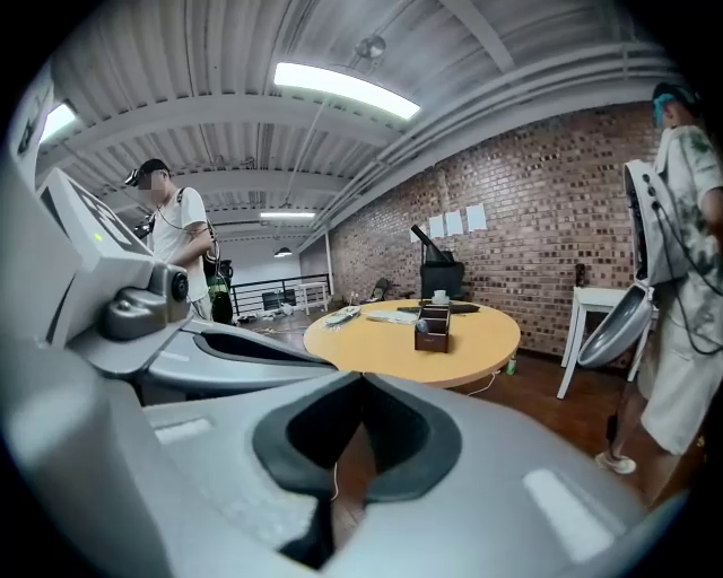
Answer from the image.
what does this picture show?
A fisheye gripper-camera view of a brick-walled room with a round wooden table and two people standing on either side.
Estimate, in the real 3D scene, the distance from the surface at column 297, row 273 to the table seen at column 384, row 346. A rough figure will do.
It's about 5.5 m.
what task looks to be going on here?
People setting up or running handheld gripper equipment
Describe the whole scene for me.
A wide fisheye view shows a silver gripper with dark pads in front of a round yellow-wood table holding a dark brown organizer and some other items. A person in a white T-shirt and dark cap stands on the left, and another in a patterned shirt and light shorts stands on the right near a white table. Behind them are a brick wall with papers on it and a white ceiling with bright lights.
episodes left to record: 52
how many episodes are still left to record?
There are 52 episodes left to record.
